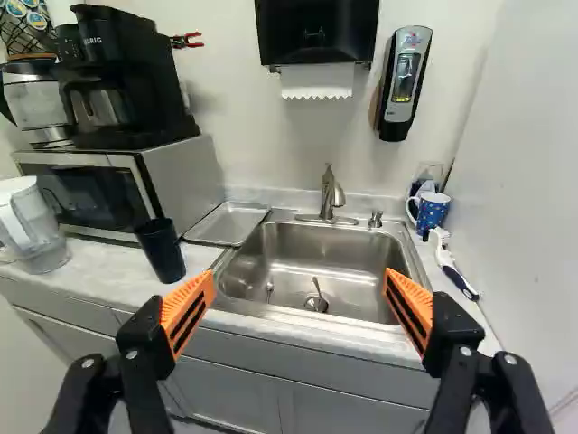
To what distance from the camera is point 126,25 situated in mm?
518

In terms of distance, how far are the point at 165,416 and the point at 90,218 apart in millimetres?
925

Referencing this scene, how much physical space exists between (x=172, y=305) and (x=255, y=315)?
410 millimetres

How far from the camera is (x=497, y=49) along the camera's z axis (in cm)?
54.7

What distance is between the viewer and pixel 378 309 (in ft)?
2.455

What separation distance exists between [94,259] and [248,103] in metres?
0.762

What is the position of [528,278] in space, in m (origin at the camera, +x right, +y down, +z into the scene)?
(0.428, 0.097, 0.387)

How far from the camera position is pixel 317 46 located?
53.6 centimetres

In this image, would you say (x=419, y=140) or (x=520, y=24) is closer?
(x=520, y=24)

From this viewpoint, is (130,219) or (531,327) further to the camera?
(130,219)

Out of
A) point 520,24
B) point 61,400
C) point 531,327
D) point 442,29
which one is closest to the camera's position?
point 61,400

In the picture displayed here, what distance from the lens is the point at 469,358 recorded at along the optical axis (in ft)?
0.329

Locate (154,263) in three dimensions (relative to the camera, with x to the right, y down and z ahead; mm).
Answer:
(-372, 99, 558)

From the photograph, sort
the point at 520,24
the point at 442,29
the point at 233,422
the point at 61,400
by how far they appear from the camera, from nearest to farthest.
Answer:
1. the point at 61,400
2. the point at 520,24
3. the point at 442,29
4. the point at 233,422

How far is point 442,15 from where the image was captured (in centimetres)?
59.3

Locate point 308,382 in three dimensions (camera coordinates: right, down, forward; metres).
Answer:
(0.027, 0.402, 0.551)

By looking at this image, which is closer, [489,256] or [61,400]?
[61,400]

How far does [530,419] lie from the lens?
0.074 meters

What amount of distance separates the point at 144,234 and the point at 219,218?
1.355 feet

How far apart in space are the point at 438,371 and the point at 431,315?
0.028 metres

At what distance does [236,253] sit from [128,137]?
0.450m

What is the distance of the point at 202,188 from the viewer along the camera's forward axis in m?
0.845

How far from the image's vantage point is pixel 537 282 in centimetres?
36.6
